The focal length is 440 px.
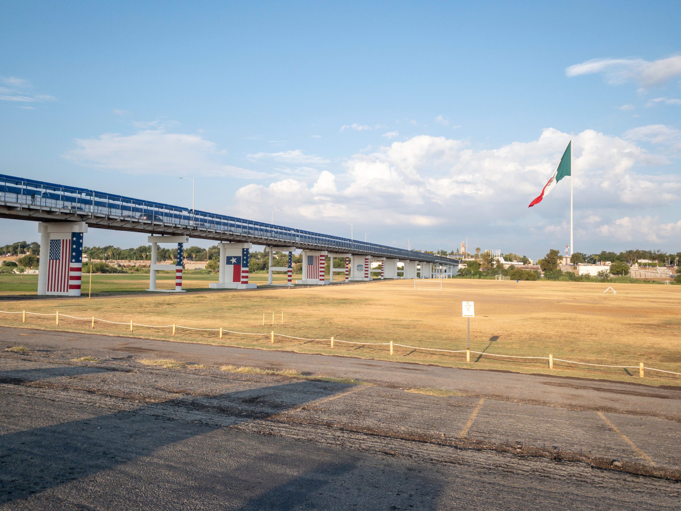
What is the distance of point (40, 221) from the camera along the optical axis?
47219 millimetres

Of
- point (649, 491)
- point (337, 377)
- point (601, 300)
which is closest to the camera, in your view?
point (649, 491)

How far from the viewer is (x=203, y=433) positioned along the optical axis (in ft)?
29.8

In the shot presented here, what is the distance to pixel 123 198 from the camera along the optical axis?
4972 cm

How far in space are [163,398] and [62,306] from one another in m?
31.2

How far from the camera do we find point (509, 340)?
27.2 metres

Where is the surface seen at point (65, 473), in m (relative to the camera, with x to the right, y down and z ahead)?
(-4.41, 3.50, 7.05)

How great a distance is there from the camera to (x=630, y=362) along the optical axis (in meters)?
21.0

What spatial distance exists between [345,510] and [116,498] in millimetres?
3308

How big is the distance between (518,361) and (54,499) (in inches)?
744

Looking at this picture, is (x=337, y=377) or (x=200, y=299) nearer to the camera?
(x=337, y=377)

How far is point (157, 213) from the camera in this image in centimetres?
5428

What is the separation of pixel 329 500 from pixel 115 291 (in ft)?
194

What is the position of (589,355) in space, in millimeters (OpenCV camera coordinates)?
(12908, 5162, 22828)

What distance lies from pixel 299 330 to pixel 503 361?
536 inches

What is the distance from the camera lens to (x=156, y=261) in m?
62.3

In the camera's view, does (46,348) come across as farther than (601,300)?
No

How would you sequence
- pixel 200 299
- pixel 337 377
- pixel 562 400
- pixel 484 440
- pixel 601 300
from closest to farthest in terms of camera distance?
pixel 484 440 → pixel 562 400 → pixel 337 377 → pixel 200 299 → pixel 601 300

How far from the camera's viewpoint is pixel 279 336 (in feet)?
86.4

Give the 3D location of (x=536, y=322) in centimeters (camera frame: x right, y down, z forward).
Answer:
(1556, 534, 3500)

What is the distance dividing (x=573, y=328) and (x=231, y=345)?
2486cm

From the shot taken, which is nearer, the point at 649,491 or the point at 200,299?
the point at 649,491

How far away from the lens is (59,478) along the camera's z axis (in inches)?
271
